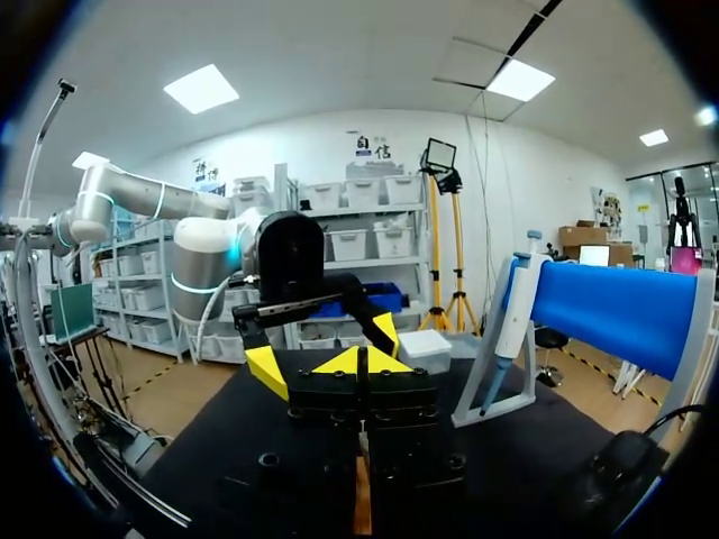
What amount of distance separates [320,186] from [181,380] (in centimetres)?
219.5

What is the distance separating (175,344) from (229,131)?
8.292ft

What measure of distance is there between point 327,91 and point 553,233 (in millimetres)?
3199

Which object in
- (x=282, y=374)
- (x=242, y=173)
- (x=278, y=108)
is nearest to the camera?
(x=282, y=374)

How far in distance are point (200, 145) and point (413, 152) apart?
266.3cm

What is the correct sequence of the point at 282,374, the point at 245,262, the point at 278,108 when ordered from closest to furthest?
the point at 282,374
the point at 245,262
the point at 278,108

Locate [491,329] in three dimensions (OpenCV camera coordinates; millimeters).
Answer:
(175, 92, 284)

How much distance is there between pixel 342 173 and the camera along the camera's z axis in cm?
231.2

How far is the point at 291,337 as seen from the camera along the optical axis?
6.140 ft

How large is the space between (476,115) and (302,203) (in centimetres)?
235.0

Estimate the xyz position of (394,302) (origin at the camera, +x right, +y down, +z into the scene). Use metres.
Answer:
(0.235, 0.305, 1.806)

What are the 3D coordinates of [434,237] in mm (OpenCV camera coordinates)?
(524, -192, 1723)

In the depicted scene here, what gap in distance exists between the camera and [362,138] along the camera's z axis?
7.545ft

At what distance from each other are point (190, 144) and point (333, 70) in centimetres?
214.7

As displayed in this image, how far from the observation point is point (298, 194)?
2.244 m

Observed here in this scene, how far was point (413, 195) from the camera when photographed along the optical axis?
1.830 m

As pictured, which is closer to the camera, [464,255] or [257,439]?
[257,439]

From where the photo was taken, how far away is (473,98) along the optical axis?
193.6 centimetres

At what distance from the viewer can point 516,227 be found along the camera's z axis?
238.6 centimetres

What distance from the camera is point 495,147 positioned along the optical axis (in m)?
2.342

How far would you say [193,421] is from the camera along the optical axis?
281 mm

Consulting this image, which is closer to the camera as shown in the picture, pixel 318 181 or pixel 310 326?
pixel 310 326

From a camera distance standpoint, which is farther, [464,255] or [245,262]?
[464,255]
